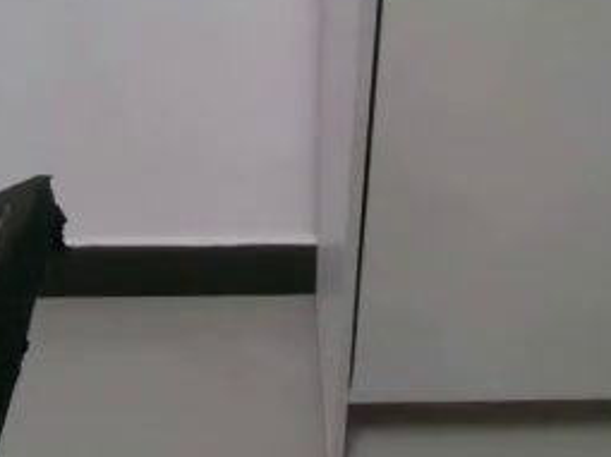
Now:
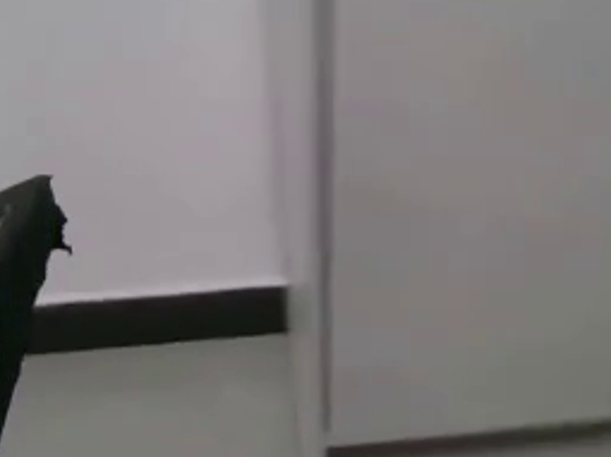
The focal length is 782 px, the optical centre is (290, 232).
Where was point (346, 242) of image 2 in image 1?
[386, 165]
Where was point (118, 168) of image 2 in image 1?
[155, 106]
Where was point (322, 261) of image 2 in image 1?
[359, 185]
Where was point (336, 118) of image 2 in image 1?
[385, 20]
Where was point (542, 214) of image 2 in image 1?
[598, 149]
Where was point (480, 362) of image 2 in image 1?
[519, 316]
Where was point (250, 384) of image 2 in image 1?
[274, 342]
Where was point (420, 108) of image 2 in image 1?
[476, 15]
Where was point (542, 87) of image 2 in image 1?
[609, 0]
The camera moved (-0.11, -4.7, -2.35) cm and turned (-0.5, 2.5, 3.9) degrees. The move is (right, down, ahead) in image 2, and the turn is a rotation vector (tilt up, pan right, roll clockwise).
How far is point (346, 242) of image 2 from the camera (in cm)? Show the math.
Same point in image 1: (386, 165)
Lens distortion: small
Corrected for the turn = (386, 165) rotated by (0.5, -2.5, -3.9) degrees = (347, 153)
Disparity in y = 153 - 242 = -89 px
Pixels from centre = 153 - 232 = -79 px
Depth = (focal length * move down - pixels from centre * move ahead) / disparity = (782 * (-4.7) - (-79) * (-2.35)) / (-89) = (-3675.4 - 185.65) / (-89) = -3861.05 / (-89) = 43.4 cm
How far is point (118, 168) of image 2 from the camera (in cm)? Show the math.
Same point in image 1: (155, 106)
Lens distortion: small
Corrected for the turn = (155, 106) rotated by (0.5, -2.5, -3.9) degrees = (111, 109)
Disparity in y = 109 - 168 = -59 px
Pixels from centre = 109 - 232 = -123 px
Depth = (focal length * move down - pixels from centre * move ahead) / disparity = (782 * (-4.7) - (-123) * (-2.35)) / (-59) = (-3675.4 - 289.05) / (-59) = -3964.45 / (-59) = 67.2 cm
